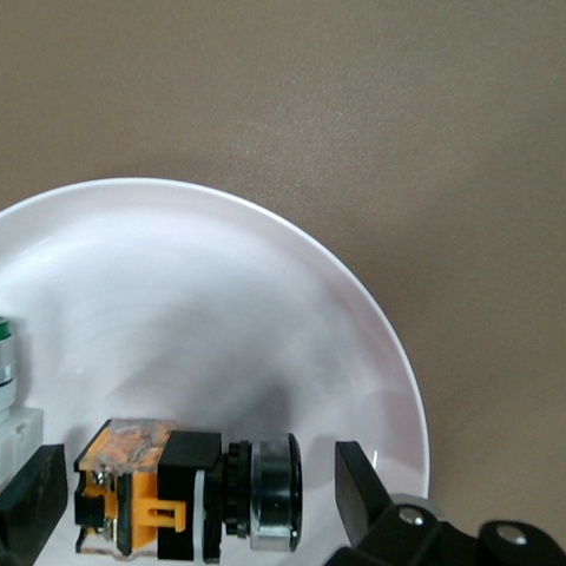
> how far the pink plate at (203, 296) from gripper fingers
5.6 cm
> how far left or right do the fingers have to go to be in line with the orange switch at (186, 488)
0.2 cm left
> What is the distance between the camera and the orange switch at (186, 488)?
13.2 cm
